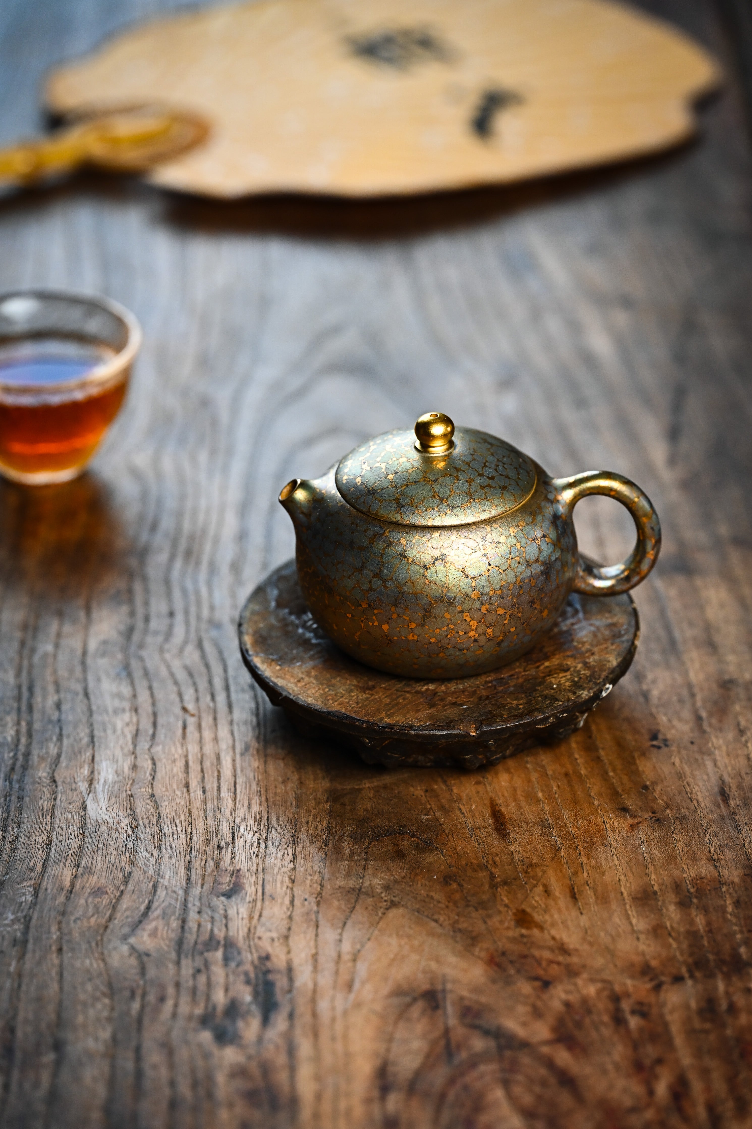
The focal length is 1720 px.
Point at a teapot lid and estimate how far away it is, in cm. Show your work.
Pixel: (435, 475)
Opposite edges: (336, 475), (534, 473)
Size in pixels = √((534 − 336)² + (475 − 473)²) = 198 px
Actual size ≈ 7.0 cm
Depth = focal length × actual size / size in pixels = 1720 × 7.0 / 198 = 60.8 cm
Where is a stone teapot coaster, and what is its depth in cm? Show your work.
Pixel: (438, 703)
Opposite edges: (251, 673), (610, 690)
Size in pixels = √((610 − 251)² + (690 − 673)²) = 359 px
Actual size ≈ 12.8 cm
Depth = focal length × actual size / size in pixels = 1720 × 12.8 / 359 = 61.3 cm
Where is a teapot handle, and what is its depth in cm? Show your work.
Pixel: (640, 519)
Opposite edges: (599, 471), (628, 591)
Size in pixels = √((628 − 599)² + (591 − 471)²) = 123 px
Actual size ≈ 4.5 cm
Depth = focal length × actual size / size in pixels = 1720 × 4.5 / 123 = 62.9 cm
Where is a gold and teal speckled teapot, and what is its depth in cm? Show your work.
Pixel: (449, 548)
Opposite edges: (297, 554), (659, 541)
Size in pixels = √((659 − 297)² + (554 − 541)²) = 362 px
Actual size ≈ 12.7 cm
Depth = focal length × actual size / size in pixels = 1720 × 12.7 / 362 = 60.3 cm
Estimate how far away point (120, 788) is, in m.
0.624
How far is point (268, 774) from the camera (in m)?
0.627
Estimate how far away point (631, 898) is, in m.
0.573
